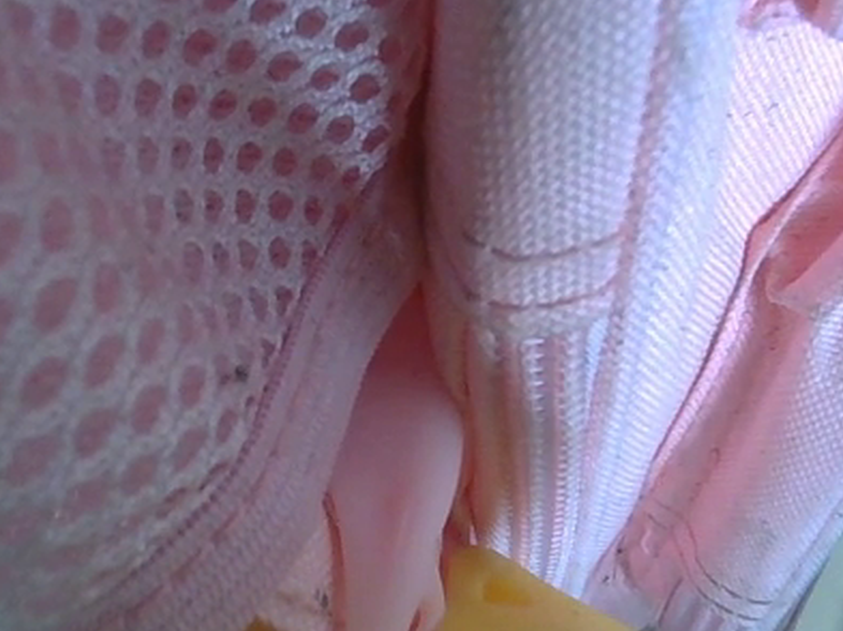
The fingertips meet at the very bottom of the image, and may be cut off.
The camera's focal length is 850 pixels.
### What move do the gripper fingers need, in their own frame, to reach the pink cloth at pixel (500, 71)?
0.8 centimeters to the right, 6.0 centimeters up and 0.8 centimeters back, relative to the hand.

